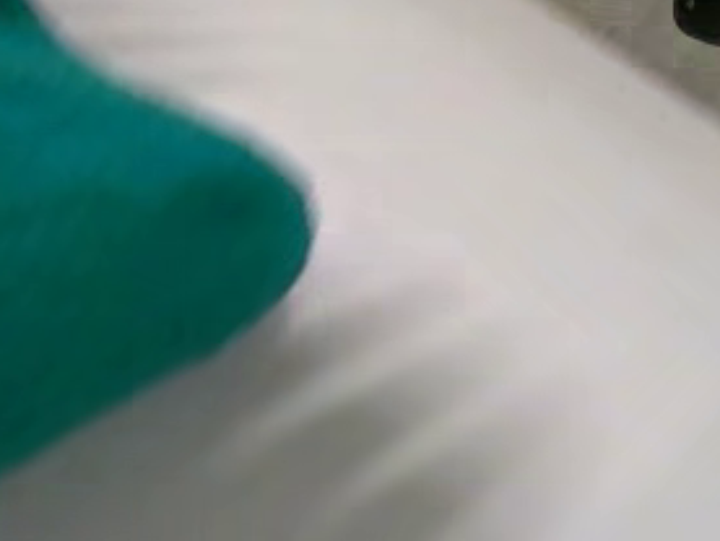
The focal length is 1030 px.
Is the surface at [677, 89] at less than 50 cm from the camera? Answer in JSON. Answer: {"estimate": false}
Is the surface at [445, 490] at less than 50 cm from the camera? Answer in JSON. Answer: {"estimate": true}
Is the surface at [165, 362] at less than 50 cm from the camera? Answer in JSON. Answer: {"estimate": true}
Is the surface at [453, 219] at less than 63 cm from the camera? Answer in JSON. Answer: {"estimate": true}
